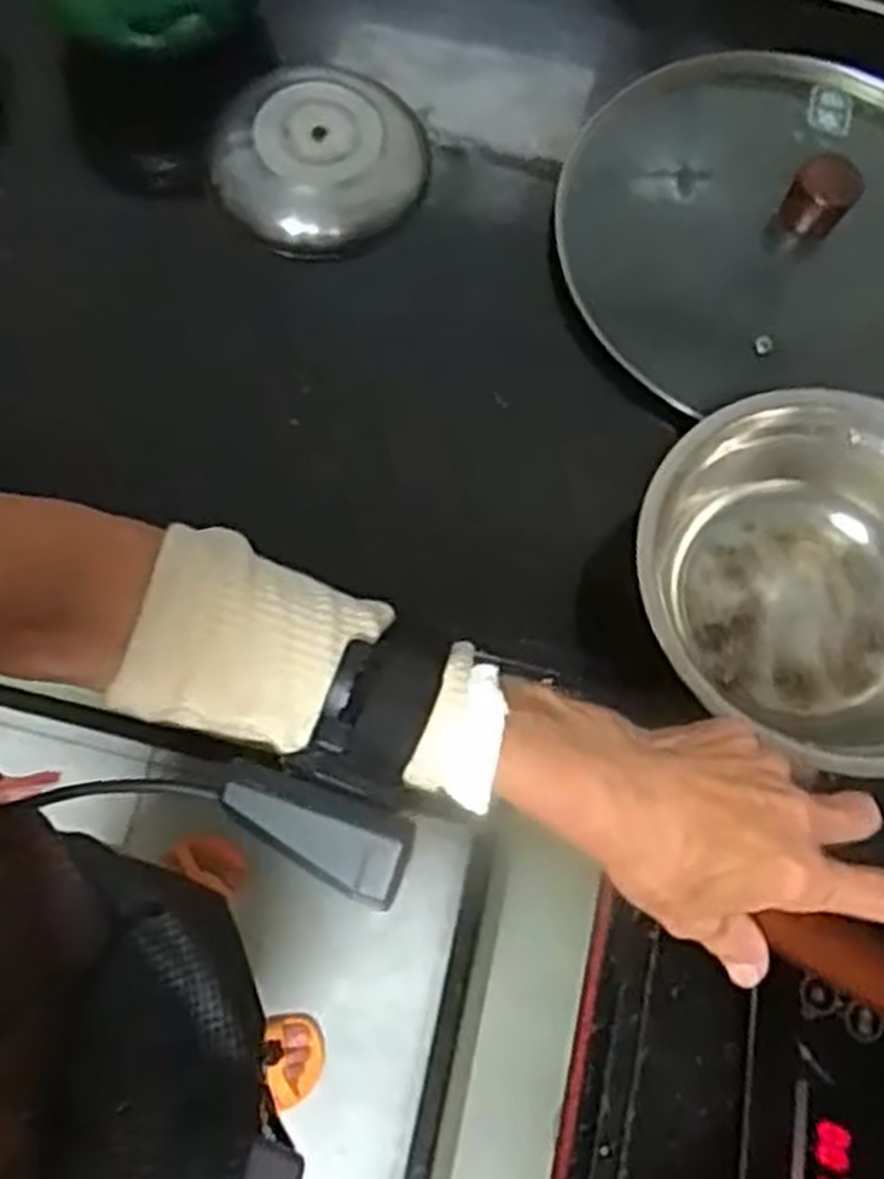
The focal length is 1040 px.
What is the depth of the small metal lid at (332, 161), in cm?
68.8
